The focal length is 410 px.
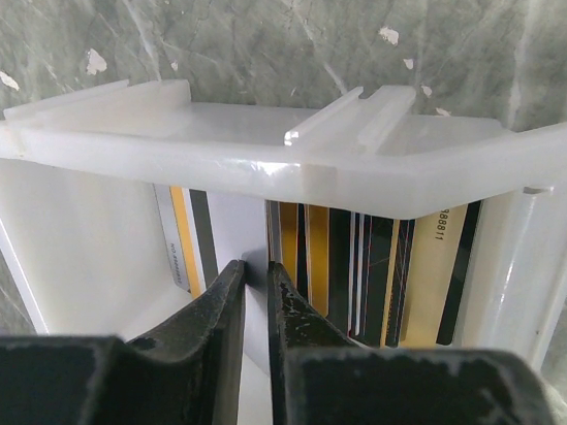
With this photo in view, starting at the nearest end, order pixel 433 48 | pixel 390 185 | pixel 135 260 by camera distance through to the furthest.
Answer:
pixel 390 185, pixel 433 48, pixel 135 260

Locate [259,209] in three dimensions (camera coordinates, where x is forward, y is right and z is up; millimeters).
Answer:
(135, -8, 1)

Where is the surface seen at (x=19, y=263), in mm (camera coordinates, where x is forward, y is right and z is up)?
(142, -95, -18)

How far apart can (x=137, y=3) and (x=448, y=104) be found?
0.13 meters

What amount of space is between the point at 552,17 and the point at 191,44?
0.12 meters

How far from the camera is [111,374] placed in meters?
0.03

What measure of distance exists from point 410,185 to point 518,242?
0.05 metres

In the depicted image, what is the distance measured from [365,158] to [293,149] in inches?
0.56

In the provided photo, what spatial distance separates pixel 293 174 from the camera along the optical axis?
0.08 m

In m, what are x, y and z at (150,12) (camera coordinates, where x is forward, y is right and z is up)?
(0.166, -0.055, 0.082)

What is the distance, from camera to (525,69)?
121 millimetres

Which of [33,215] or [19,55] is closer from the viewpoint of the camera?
[33,215]

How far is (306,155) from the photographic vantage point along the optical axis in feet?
0.25

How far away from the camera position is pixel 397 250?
0.15m

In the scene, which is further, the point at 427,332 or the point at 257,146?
the point at 427,332

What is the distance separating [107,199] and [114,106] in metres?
0.05

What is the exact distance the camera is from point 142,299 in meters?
0.20

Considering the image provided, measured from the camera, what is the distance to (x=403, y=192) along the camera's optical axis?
0.231 feet

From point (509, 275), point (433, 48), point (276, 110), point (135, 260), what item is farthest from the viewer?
point (135, 260)

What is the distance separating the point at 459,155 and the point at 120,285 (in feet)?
0.53

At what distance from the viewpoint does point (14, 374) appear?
3.0cm

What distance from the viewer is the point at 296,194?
0.255ft

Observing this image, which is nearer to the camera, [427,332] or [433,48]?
[433,48]
